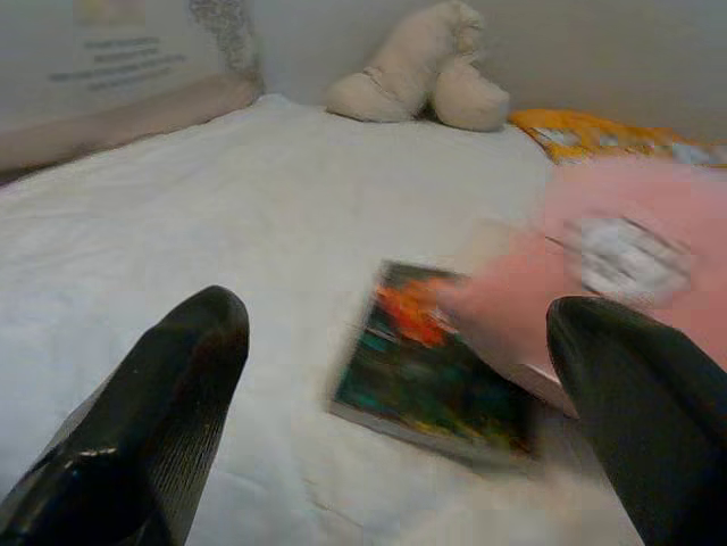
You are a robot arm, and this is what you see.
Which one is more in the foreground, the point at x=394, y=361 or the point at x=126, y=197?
point at x=394, y=361

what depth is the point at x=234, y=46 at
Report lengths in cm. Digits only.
108.9

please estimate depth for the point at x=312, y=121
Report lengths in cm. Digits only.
95.9

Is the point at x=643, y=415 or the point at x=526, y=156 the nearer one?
point at x=643, y=415

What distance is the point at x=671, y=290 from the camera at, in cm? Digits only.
27.9

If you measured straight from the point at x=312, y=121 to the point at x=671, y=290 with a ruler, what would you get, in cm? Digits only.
81.0

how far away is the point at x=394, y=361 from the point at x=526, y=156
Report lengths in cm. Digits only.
72.1

